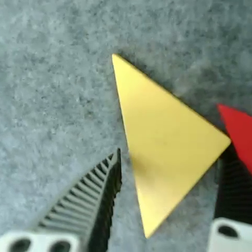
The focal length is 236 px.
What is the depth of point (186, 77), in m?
0.110
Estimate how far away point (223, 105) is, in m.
0.110
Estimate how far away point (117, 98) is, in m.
0.121
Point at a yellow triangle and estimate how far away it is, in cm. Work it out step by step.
Position in the image: (162, 151)
Opposite edges: (128, 146), (218, 129)
Size in pixels = √((218 - 128)² + (146 - 129)²) = 92 px
Actual size ≈ 4.5 cm
Depth = focal length × actual size / size in pixels = 236 × 4.5 / 92 = 11.5 cm
